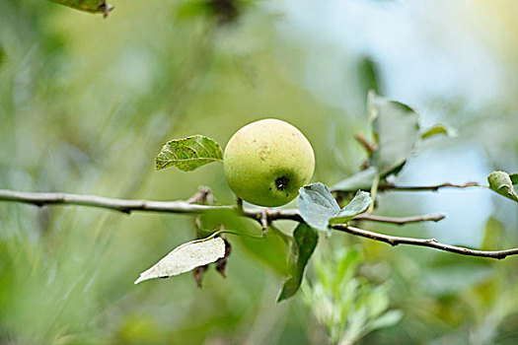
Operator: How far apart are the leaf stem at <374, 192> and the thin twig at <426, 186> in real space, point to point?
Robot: 4.2 cm
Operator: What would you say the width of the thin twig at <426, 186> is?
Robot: 0.4 cm
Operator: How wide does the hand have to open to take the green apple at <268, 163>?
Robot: 5.7 cm
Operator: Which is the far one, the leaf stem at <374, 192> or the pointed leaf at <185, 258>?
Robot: The leaf stem
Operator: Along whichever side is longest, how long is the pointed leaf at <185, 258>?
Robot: 5.5 cm
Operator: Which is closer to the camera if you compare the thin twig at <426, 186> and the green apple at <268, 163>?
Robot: The green apple
